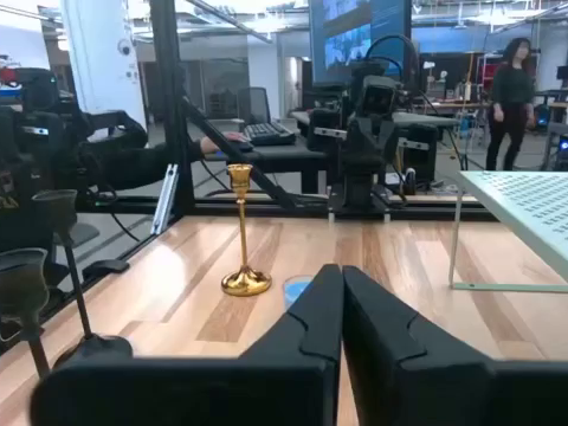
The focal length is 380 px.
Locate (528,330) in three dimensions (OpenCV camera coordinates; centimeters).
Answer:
(25.4, 12.2, 38.3)

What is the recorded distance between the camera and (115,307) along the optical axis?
0.472 m

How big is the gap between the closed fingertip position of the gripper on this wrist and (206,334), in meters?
0.335

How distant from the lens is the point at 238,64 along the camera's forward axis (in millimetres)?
3769

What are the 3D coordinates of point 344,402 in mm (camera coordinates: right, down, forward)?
(50, 155, 309)

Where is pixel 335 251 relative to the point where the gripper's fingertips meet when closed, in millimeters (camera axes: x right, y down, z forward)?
(65, 41, 496)

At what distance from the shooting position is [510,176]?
40.3 cm

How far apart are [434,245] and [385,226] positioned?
4.41 inches

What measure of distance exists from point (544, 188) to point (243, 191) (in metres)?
0.320

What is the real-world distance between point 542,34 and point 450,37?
0.917m

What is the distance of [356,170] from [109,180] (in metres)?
0.550

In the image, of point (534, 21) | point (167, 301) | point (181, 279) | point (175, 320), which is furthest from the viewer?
point (534, 21)

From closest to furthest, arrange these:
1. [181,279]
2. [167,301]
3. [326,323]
[326,323]
[167,301]
[181,279]

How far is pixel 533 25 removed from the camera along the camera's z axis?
361.1 cm

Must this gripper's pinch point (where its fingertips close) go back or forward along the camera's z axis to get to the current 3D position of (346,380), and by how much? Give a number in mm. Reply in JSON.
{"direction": "forward", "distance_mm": 224}

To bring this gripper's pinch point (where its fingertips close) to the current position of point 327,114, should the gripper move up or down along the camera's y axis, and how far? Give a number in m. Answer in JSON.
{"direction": "up", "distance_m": 0.167}

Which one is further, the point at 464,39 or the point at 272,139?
the point at 464,39

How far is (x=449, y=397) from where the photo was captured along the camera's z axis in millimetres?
42

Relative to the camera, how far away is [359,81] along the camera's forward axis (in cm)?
62.2

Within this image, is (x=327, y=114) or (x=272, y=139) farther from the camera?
(x=272, y=139)

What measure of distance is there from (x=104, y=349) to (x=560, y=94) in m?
4.611

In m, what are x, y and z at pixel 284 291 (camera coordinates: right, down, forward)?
(0.001, 0.085, 0.416)

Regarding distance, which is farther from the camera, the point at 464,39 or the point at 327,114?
the point at 464,39

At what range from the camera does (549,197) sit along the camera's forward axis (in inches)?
12.98

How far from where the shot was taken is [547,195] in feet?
1.083

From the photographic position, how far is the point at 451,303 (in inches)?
17.45
